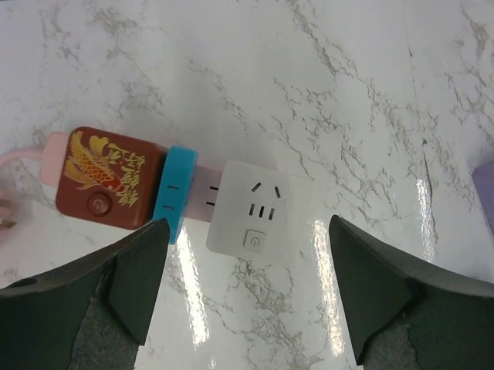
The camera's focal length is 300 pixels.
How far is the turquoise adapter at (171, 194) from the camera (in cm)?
17.4
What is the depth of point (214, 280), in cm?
27.7
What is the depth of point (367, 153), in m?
0.281
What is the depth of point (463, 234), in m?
0.291
